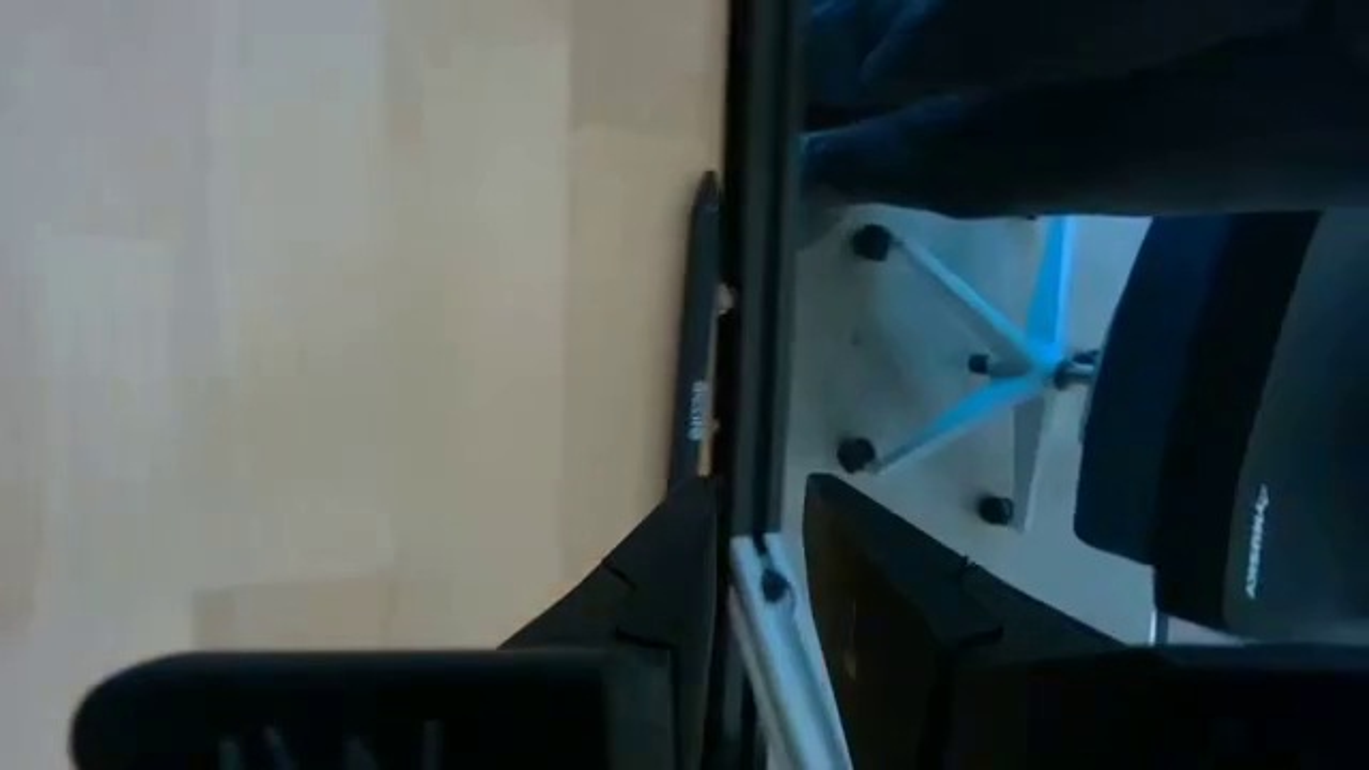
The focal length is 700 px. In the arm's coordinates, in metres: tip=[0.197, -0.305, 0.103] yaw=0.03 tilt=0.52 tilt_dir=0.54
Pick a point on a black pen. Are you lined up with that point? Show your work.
Black pen: pixel (700, 321)
Spot straight below the gripper: (564, 424)
Gap right in the picture ≈ 0.043 m
Gap up in the picture ≈ 0.031 m
Picture right, in the arm's axes = (cos(yaw), sin(yaw)) = (cos(0.03), sin(0.03)) = (1.000, 0.030)
Picture up, in the arm's axes = (-sin(yaw), cos(yaw)) = (-0.030, 1.000)
Move = gap right * picture right + gap up * picture up = 0.043 * (1.000, 0.030) + 0.031 * (-0.030, 1.000) = (0.042, 0.032) m
New position = tip + move = (0.197, -0.305) + (0.042, 0.032) = (0.239, -0.273) m
Distance to move = sqrt(0.042^2 + 0.032^2) = 0.053 m
Lined up (within 0.02 m)? 0.053 >= 0.02, so no
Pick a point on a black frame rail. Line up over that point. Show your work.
Black frame rail: pixel (754, 255)
Spot straight below the gripper: (564, 424)
Gap right in the picture ≈ 0.061 m
Gap up in the picture ≈ 0.051 m
Picture right, in the arm's axes = (cos(yaw), sin(yaw)) = (cos(0.03), sin(0.03)) = (1.000, 0.030)
Picture up, in the arm's axes = (-sin(yaw), cos(yaw)) = (-0.030, 1.000)
Move = gap right * picture right + gap up * picture up = 0.061 * (1.000, 0.030) + 0.051 * (-0.030, 1.000) = (0.059, 0.053) m
New position = tip + move = (0.197, -0.305) + (0.059, 0.053) = (0.256, -0.252) m
Distance to move = sqrt(0.059^2 + 0.053^2) = 0.079 m
Lined up before the move (within 0.02 m)? 0.079 >= 0.02, so no
